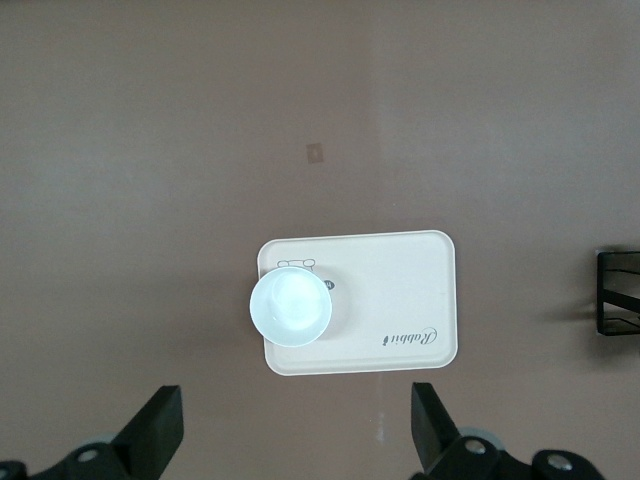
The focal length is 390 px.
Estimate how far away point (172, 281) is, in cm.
62.1
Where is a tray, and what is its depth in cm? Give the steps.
Pixel: (390, 282)
Endpoints: (354, 235), (362, 371)
Span in pixels = sqrt((362 - 354)**2 + (371 - 235)**2) = 136 px
Real span ~ 22.1 cm
Depth = focal length * real span / span in pixels = 390 * 22.1 / 136 = 63.4 cm
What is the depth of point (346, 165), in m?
0.598
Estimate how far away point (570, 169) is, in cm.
58.9
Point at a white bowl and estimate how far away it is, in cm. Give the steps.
Pixel: (290, 305)
Endpoints: (250, 307), (331, 307)
Span in pixels = 331 - 250 = 81 px
Real span ~ 11.9 cm
Depth = focal length * real span / span in pixels = 390 * 11.9 / 81 = 57.3 cm
